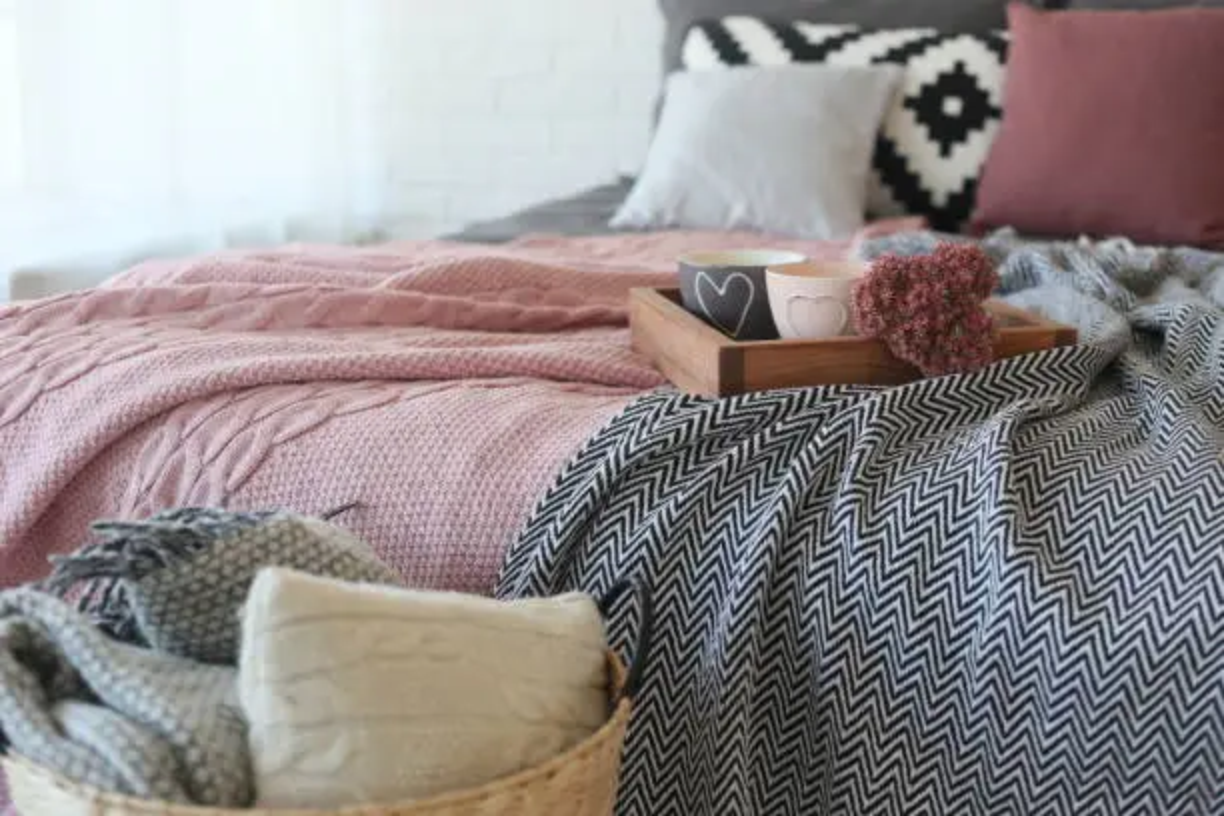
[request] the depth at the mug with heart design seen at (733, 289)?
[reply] 7.5 ft
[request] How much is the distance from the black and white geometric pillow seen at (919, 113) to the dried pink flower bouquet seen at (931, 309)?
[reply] 4.4 ft
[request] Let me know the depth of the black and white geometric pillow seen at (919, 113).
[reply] 11.2 ft
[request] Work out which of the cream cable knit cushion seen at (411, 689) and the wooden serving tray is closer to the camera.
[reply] the cream cable knit cushion
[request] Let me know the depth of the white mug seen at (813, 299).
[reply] 7.2 ft
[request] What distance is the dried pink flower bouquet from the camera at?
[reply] 6.9 ft
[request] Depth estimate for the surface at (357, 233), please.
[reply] 14.0 ft
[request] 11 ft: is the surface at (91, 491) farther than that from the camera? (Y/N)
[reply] N
